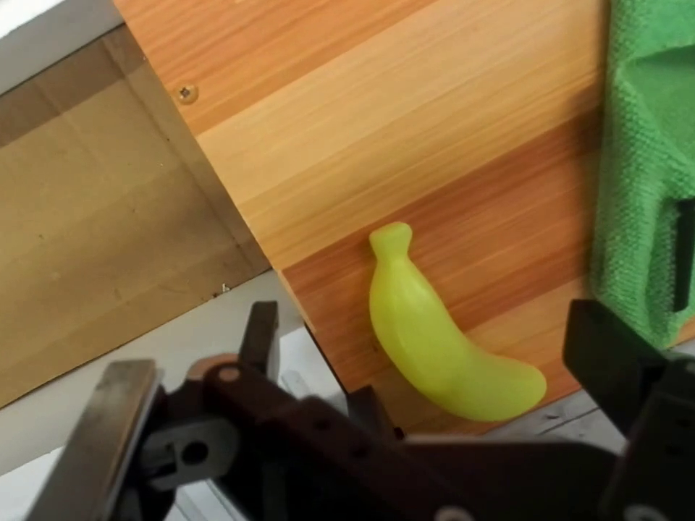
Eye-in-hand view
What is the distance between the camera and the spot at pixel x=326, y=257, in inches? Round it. Close to 8 inches.
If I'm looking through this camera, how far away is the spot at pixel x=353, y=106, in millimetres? I'd say 182 millimetres.
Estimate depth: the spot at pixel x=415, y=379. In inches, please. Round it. That's 8 inches.
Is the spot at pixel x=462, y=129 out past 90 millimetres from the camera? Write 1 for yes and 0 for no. 1
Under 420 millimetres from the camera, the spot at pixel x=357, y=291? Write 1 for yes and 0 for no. 1
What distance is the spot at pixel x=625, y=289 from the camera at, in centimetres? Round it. It's 19 centimetres away.
